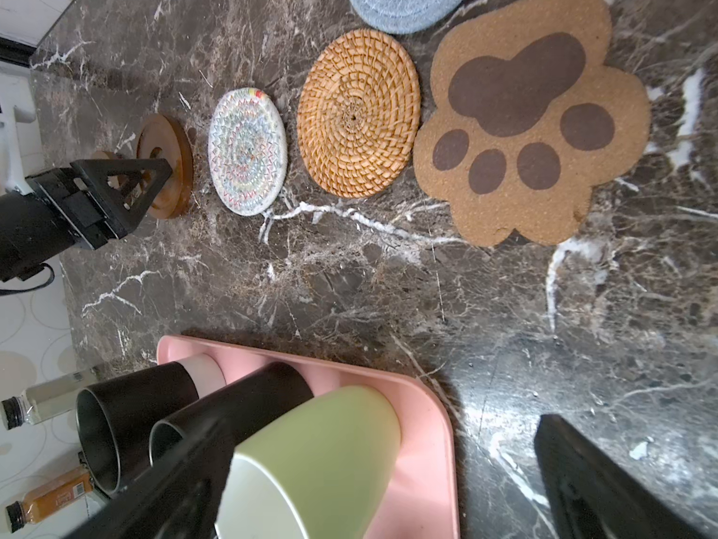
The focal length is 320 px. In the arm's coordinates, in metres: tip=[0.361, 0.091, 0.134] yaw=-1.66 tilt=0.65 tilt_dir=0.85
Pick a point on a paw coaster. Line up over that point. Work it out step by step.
Paw coaster: pixel (530, 117)
Spot straight below the gripper: (483, 320)
Gap right in the picture ≈ 0.023 m
Gap up in the picture ≈ 0.110 m
Picture right, in the arm's axes = (cos(yaw), sin(yaw)) = (cos(-1.66), sin(-1.66)) = (-0.089, -0.996)
Picture up, in the arm's axes = (-sin(yaw), cos(yaw)) = (0.996, -0.089)
Move = gap right * picture right + gap up * picture up = 0.023 * (-0.089, -0.996) + 0.110 * (0.996, -0.089) = (0.108, -0.033) m
Goal = tip + move = (0.361, 0.091) + (0.108, -0.033) = (0.469, 0.058) m
Length of the move = sqrt(0.108^2 + (-0.033)^2) = 0.113 m
Lined up before the move (within 0.02 m)? 0.113 >= 0.02, so no
